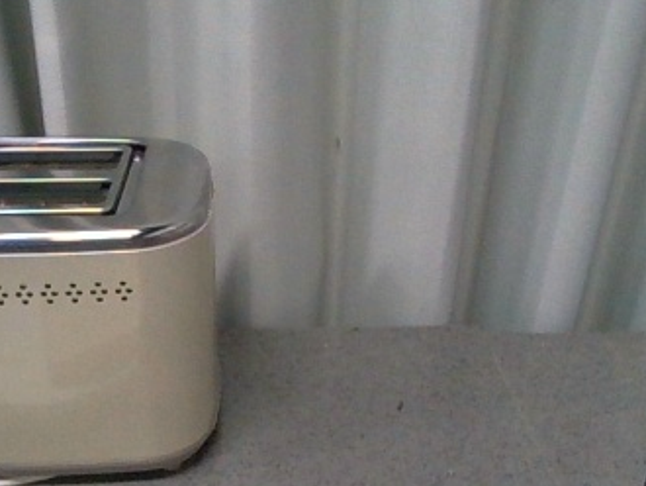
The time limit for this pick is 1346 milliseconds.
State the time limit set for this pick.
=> The time limit for this pick is 1346 milliseconds.
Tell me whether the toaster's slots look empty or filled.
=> The toaster's slots look empty.
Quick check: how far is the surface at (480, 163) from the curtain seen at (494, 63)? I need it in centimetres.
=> roughly 8.0 cm
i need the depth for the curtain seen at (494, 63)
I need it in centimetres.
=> roughly 61.0 cm
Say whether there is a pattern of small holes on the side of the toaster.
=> Yes, there is a row of small dark holes on its side.
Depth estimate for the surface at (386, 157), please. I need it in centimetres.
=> roughly 64.2 cm
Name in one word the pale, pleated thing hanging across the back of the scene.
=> Curtain
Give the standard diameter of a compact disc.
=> A standard compact disc is 120 millimetres in diameter.
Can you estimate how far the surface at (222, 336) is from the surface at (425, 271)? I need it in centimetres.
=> roughly 17.9 cm
